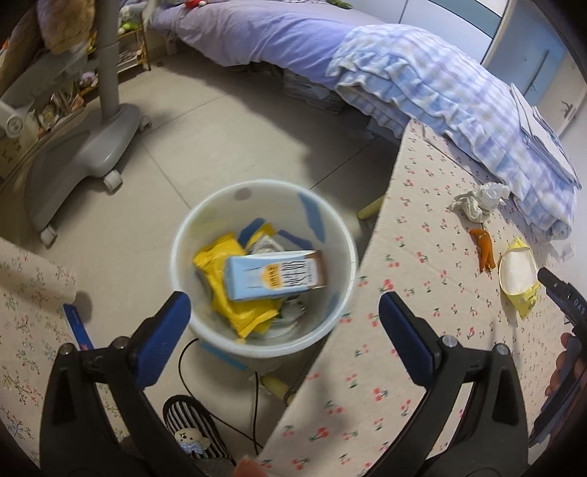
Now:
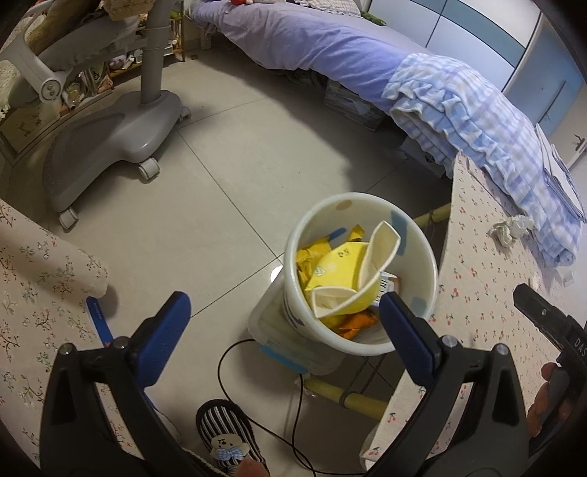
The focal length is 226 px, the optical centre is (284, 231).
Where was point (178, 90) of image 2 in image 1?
[141, 100]
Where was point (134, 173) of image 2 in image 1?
[101, 186]
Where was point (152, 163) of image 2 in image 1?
[114, 175]
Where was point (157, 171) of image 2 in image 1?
[120, 181]
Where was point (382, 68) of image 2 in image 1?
[326, 47]
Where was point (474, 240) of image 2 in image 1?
[425, 217]
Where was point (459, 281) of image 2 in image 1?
[395, 271]
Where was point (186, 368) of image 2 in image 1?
hidden
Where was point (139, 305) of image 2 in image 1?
[109, 308]
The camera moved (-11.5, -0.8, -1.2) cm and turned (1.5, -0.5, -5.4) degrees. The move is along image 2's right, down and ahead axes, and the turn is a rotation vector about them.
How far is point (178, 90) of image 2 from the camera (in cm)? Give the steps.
In image 1: (141, 100)
Lens distortion: too large to triangulate
Depth by eye ~ 82.5 cm
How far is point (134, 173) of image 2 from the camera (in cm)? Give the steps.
In image 1: (101, 186)
Lens distortion: too large to triangulate
Depth by eye ~ 58.1 cm
